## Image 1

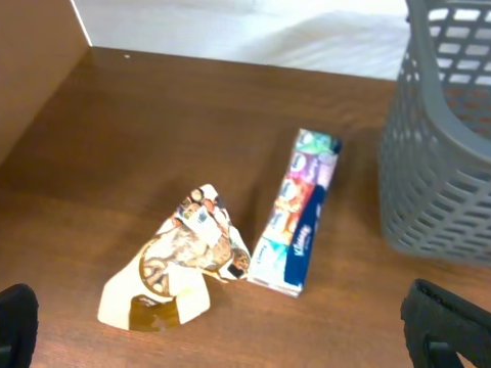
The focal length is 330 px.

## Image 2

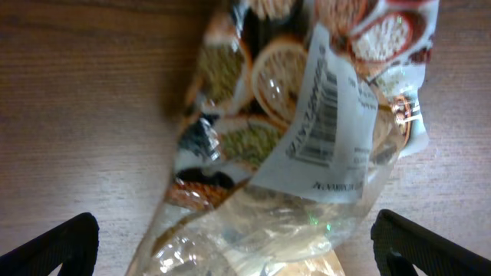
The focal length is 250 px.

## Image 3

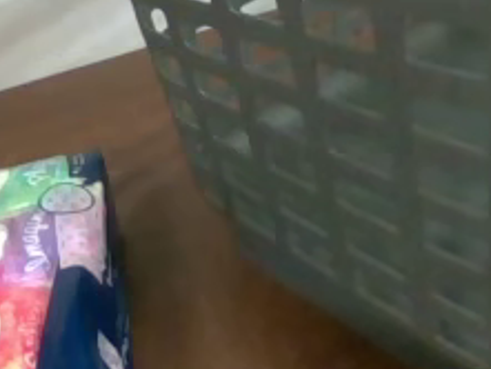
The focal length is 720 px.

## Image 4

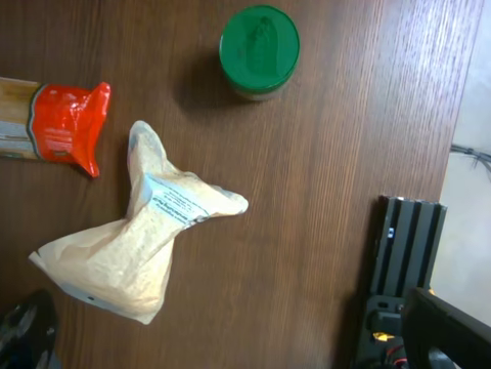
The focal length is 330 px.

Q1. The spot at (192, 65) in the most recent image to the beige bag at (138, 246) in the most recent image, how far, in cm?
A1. 19.5 centimetres

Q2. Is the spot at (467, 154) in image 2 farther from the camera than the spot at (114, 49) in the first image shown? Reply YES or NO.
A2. NO

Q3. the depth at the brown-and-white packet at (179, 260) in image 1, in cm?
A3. 44.7 centimetres

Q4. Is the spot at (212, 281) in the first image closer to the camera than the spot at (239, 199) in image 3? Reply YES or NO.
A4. NO

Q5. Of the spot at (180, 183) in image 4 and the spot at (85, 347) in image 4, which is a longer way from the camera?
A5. the spot at (85, 347) in image 4

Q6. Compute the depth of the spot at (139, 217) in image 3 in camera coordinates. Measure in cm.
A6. 42.6 centimetres

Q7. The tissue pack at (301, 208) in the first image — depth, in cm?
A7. 47.6 centimetres

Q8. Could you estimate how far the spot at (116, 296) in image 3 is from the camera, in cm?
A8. 32.2 centimetres

